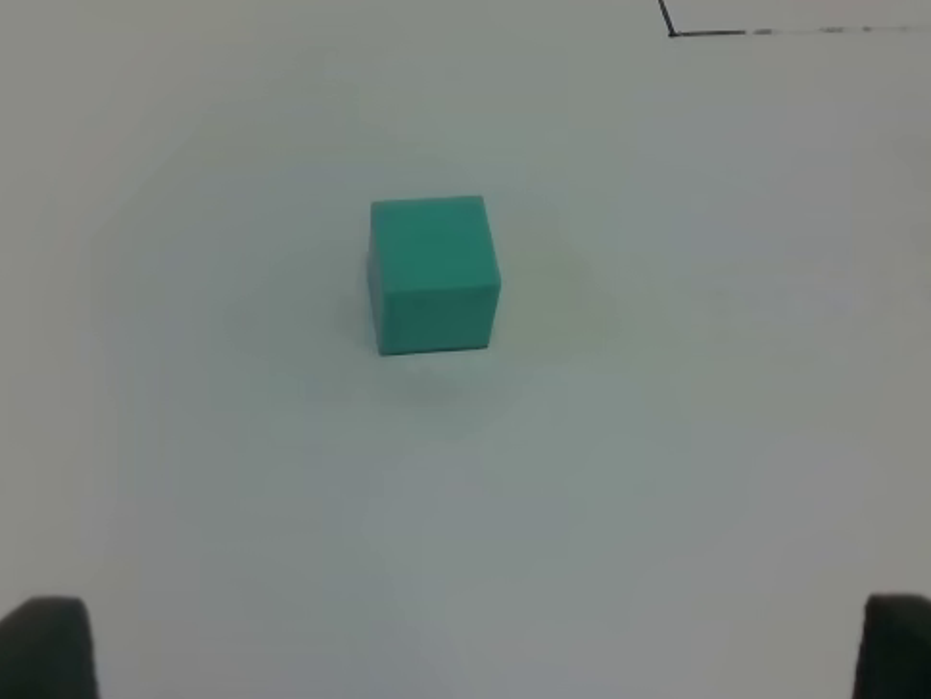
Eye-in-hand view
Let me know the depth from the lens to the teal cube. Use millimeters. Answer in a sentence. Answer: The camera's distance to the teal cube comes out to 343 millimetres.
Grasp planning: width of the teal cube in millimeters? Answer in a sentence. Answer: The real width of the teal cube is roughly 40 millimetres.
